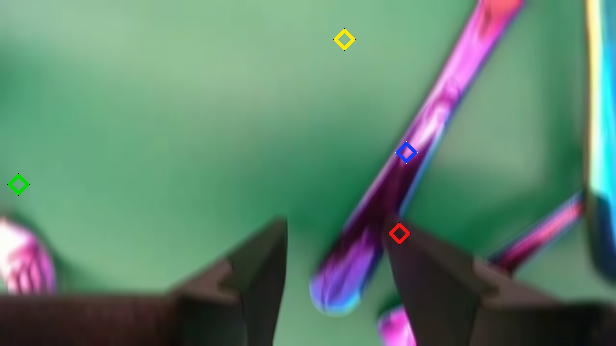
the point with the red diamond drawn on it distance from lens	3.7 inches.
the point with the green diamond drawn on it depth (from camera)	4.6 inches.
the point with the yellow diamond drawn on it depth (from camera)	3.8 inches.
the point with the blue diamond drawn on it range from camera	3.9 inches.
